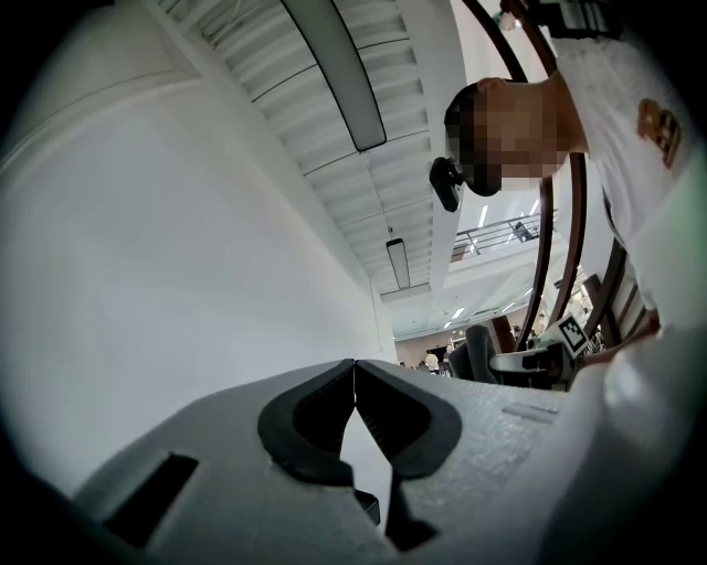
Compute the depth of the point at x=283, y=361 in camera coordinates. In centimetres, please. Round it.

About 62 centimetres.

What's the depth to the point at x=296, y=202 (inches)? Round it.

About 41 inches.

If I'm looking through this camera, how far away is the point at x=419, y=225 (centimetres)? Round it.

About 196 centimetres.

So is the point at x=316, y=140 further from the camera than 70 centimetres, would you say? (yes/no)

Yes.

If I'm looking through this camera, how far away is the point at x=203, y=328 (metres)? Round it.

About 0.36 metres.

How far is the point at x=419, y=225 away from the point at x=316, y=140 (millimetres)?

About 1490 millimetres.

